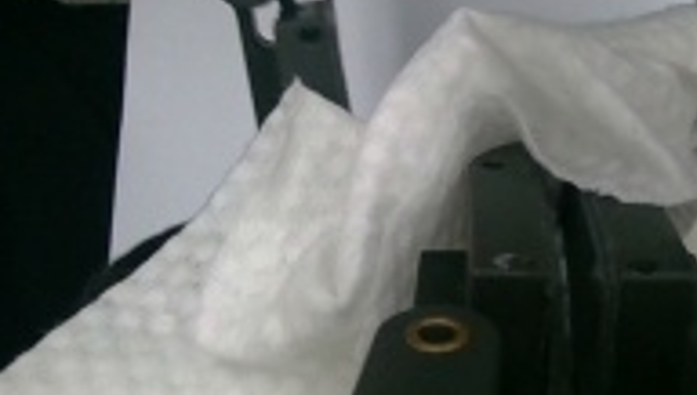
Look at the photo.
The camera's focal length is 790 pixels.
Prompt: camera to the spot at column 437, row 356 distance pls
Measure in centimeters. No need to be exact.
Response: 7 centimeters from the camera.

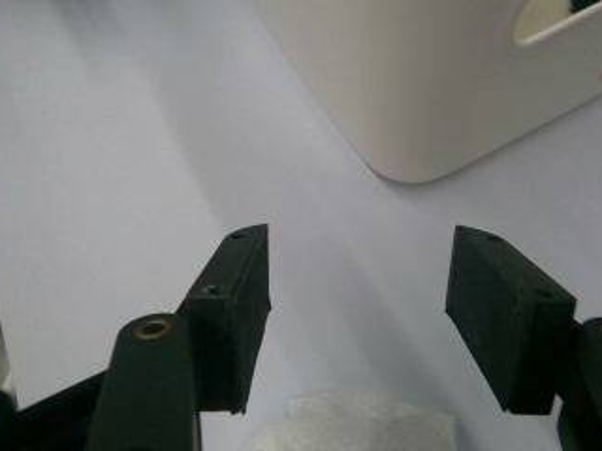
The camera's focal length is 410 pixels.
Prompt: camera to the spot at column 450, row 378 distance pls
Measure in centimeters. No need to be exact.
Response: 18 centimeters from the camera.

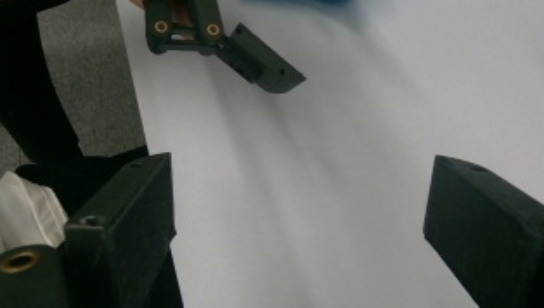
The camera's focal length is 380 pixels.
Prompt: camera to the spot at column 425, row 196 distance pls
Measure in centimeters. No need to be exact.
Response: 22 centimeters from the camera.

